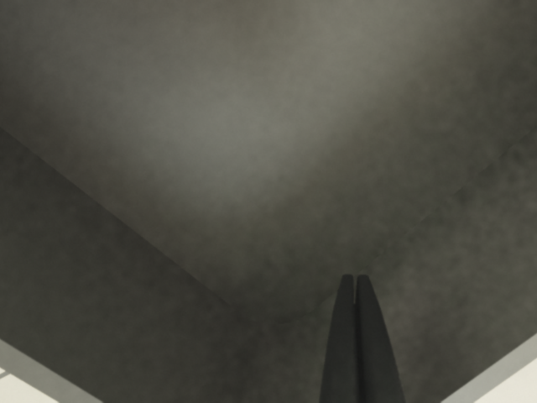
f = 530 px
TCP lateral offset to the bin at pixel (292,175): 1.9cm to the left
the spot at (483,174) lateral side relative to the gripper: right
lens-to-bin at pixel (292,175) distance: 18.5cm
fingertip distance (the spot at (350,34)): 8.2cm
